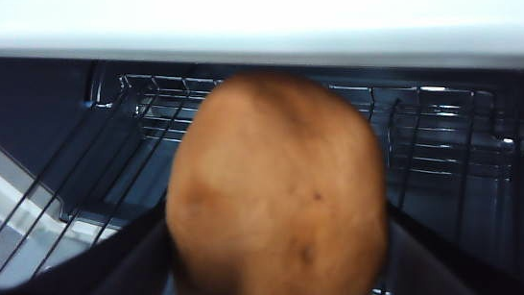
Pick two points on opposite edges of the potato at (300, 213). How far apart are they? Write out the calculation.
Real size ≈ 5.4 cm
Edges: (166, 215), (385, 213)
Size in the image = √((385 − 166)² + (215 − 213)²) = 219 px
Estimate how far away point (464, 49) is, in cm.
7.3
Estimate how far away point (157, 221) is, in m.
0.111
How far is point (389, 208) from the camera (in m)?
0.122
